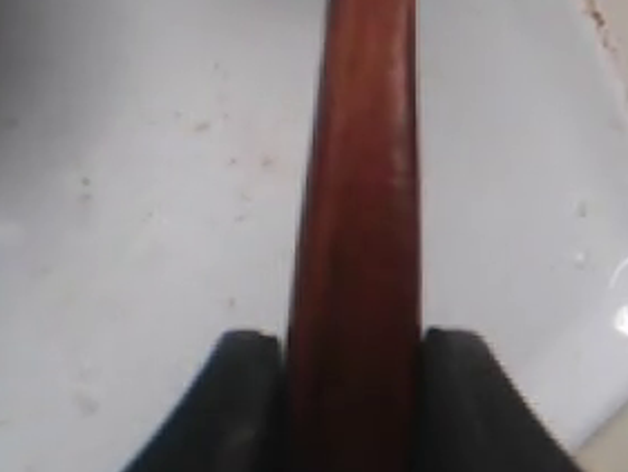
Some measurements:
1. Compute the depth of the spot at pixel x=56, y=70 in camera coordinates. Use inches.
7.6
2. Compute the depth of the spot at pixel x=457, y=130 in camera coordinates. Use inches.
9.1
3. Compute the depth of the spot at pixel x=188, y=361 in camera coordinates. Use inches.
8.6
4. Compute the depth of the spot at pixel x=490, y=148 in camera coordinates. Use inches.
9.3
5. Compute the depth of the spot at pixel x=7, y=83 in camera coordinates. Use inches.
7.4
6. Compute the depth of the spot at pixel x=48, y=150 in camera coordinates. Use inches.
7.7
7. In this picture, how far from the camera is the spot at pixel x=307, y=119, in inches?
8.5
